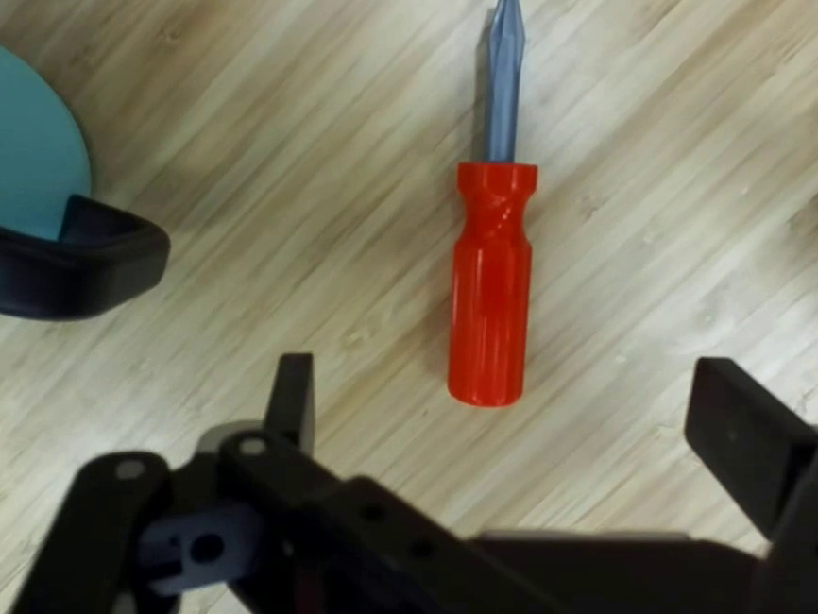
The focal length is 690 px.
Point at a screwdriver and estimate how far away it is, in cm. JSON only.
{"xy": [493, 283], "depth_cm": 21.9}
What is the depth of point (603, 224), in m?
0.235
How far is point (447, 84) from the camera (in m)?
0.226
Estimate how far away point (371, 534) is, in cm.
8.7
